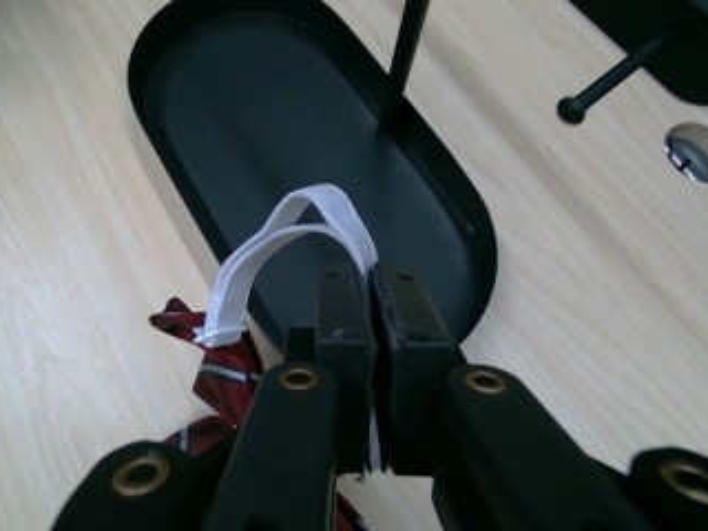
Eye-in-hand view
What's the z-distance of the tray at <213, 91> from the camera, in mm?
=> The camera is 334 millimeters from the tray at <213, 91>.
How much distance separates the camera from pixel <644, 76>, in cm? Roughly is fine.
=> It's roughly 38 centimeters from the lens.
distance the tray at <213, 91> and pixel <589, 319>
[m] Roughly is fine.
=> It's about 0.29 meters.
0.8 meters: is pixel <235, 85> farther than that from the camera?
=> Nope.
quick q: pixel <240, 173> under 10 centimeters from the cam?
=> Nope.
